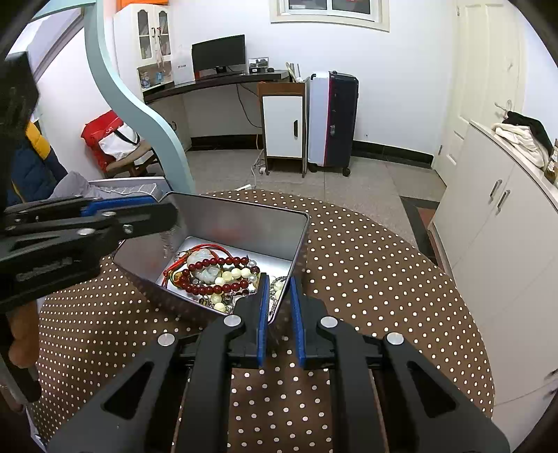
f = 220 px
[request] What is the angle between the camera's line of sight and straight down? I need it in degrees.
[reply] 46°
